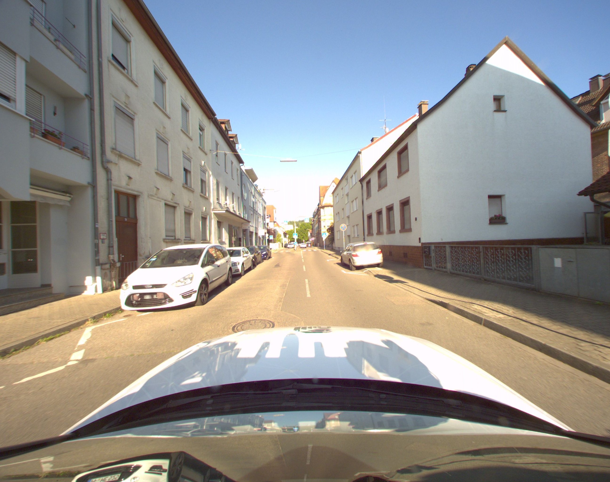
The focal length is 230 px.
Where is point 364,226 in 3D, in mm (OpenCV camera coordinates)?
(5016, -1132, 20726)

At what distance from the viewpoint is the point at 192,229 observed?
14.4m

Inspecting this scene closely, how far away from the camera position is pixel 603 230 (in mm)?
13985

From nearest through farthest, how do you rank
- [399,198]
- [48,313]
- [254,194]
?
[48,313]
[399,198]
[254,194]

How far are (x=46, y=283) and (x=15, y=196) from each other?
2.92 meters

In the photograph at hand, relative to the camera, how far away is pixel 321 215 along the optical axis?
60.0m

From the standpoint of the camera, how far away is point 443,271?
9.60m

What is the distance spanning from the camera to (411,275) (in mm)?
9551

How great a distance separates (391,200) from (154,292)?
1328cm

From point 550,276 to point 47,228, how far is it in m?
13.4

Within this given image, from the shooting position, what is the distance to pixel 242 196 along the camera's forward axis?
27.6 meters

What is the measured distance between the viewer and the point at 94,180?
7.37 m

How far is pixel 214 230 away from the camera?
18.0m

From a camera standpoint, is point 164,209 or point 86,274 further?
point 164,209

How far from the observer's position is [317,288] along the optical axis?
24.8 feet

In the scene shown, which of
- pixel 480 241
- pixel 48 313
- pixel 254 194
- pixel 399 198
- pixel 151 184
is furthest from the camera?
pixel 254 194

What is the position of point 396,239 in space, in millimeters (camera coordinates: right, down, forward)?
(5336, -19, 14000)

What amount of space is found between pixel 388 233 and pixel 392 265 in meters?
3.13

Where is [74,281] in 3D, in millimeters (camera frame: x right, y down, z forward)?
(-7385, 1307, 7177)

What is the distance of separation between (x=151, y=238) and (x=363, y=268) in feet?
33.7

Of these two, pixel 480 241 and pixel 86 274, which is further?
pixel 480 241

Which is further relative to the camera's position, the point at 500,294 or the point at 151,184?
the point at 151,184

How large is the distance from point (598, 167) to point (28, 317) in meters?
29.3
